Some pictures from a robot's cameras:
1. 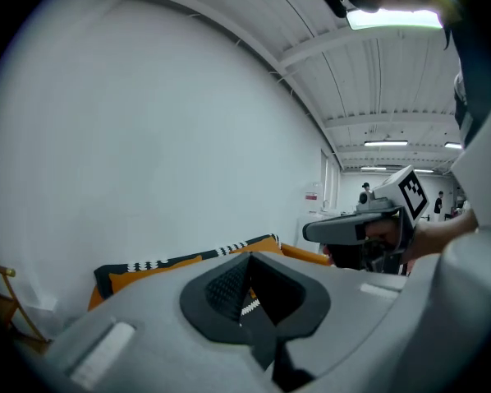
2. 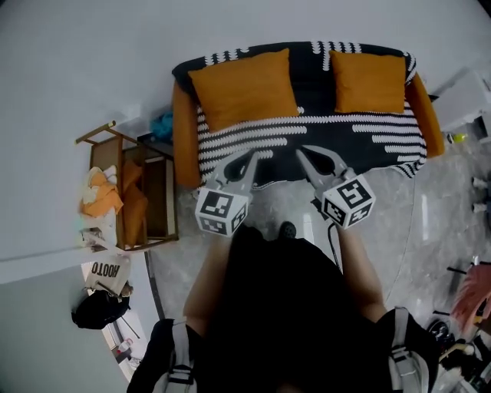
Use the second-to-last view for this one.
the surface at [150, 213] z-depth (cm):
62.7
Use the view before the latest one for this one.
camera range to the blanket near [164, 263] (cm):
64.1
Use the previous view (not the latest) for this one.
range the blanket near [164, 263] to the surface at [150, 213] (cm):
31.8
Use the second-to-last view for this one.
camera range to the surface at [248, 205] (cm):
116.1
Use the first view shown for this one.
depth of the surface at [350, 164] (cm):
452.5
